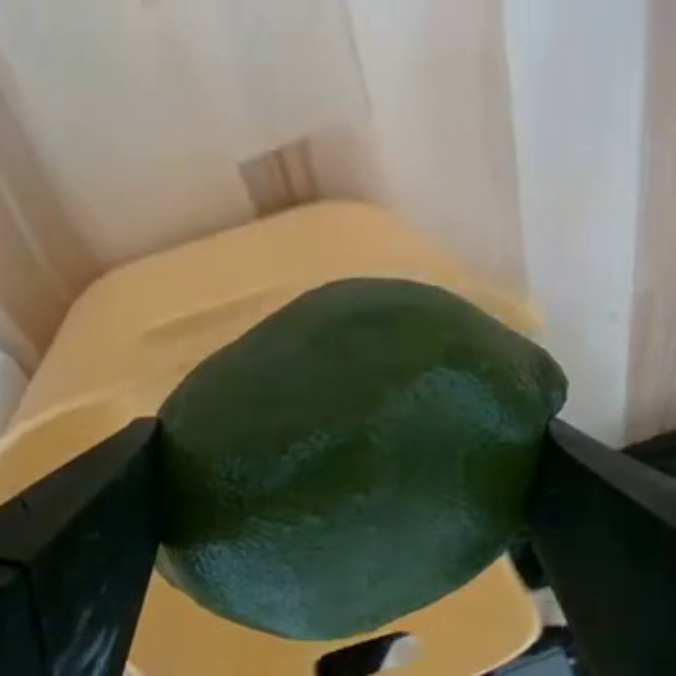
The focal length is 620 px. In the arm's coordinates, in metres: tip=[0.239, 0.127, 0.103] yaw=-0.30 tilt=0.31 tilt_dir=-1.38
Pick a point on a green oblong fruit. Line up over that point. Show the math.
Green oblong fruit: pixel (357, 423)
Going straight down, the gripper lands at: (342, 445)
Offset right in the image ≈ -0.001 m
Offset up in the image ≈ 0.018 m
Image right, in the arm's axes = (cos(yaw), sin(yaw)) = (cos(-0.30), sin(-0.30)) = (0.955, -0.296)
Image up, in the arm's axes = (-sin(yaw), cos(yaw)) = (0.296, 0.955)
Move = offset right · image right + offset up · image up = -0.001 · (0.955, -0.296) + 0.018 · (0.296, 0.955) = (0.004, 0.017) m
New position = tip + move = (0.239, 0.127) + (0.004, 0.017) = (0.243, 0.144) m
Length of the move = √(0.004² + 0.017²) = 0.017 m
Already lined up (within 0.02 m)? 0.017 < 0.02, so yes
